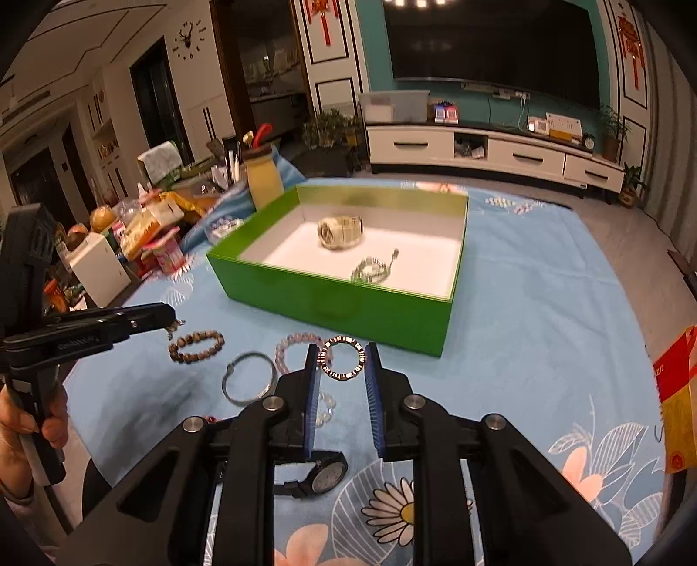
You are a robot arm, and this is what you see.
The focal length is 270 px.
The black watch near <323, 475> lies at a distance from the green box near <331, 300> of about 147 millimeters.
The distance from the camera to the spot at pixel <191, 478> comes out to 41 millimeters.
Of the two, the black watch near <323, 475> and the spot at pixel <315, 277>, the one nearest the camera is the black watch near <323, 475>.
